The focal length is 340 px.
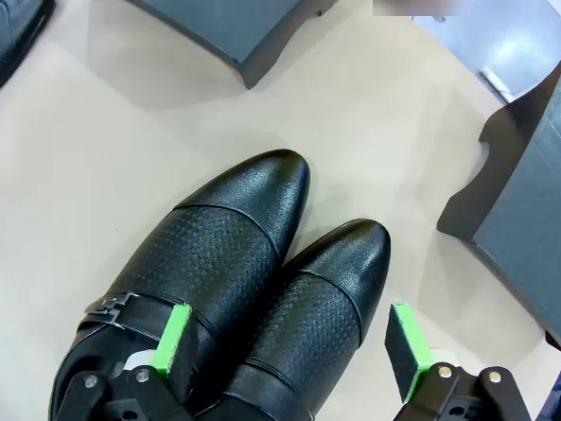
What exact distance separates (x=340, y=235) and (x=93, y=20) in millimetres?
311

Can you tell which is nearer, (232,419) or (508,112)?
(232,419)

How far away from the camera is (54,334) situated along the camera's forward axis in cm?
21.9

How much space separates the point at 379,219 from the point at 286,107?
123mm

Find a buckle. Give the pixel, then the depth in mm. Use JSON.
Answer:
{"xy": [111, 307], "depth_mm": 166}

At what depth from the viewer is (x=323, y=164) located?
0.280 meters

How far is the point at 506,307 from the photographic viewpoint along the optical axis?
0.938 ft

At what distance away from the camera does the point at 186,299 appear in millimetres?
177

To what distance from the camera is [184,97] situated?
10.64 inches

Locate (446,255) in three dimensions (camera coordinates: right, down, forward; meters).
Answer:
(0.150, 0.040, 0.284)

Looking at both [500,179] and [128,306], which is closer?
[128,306]

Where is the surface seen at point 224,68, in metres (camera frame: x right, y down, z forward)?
(-0.049, -0.125, 0.281)

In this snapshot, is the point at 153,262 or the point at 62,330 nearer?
the point at 153,262

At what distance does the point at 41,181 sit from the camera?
0.781 feet

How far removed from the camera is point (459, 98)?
319 millimetres

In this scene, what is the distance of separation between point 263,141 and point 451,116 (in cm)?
19.7

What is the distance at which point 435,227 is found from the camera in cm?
28.8

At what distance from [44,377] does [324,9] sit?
424 millimetres
